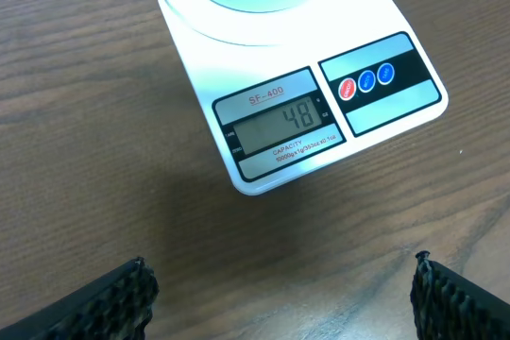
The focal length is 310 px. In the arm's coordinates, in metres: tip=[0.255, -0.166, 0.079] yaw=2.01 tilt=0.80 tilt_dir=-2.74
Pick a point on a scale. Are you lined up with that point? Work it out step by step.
Scale: pixel (313, 75)
Spot straight below the gripper: (275, 279)
Offset right in the picture ~ 0.021 m
Offset up in the picture ~ 0.124 m
Picture right, in the arm's axes = (cos(yaw), sin(yaw)) = (cos(2.01), sin(2.01)) = (-0.425, 0.905)
Picture up, in the arm's axes = (-sin(yaw), cos(yaw)) = (-0.905, -0.425)
Move = offset right * picture right + offset up * picture up = 0.021 * (-0.425, 0.905) + 0.124 * (-0.905, -0.425) = (-0.121, -0.034) m
Target = tip + move = (0.255, -0.166) + (-0.121, -0.034) = (0.134, -0.200) m
Length of the move = sqrt((-0.121)**2 + (-0.034)**2) = 0.126 m
Lined up (within 0.02 m)? 0.126 >= 0.02, so no
